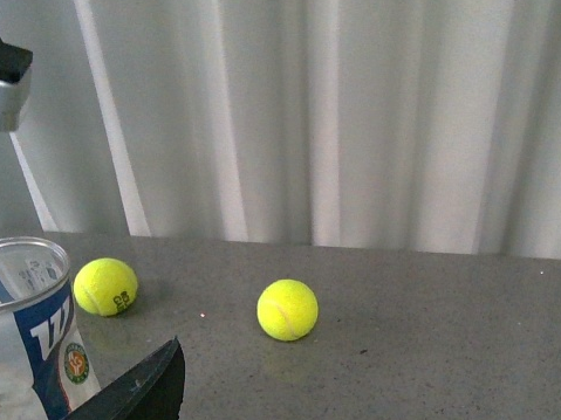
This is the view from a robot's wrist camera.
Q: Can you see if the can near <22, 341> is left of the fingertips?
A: Yes
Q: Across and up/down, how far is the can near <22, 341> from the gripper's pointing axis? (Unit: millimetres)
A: 174 left; 95 down
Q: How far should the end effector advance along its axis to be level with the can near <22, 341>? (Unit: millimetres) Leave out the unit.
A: 114
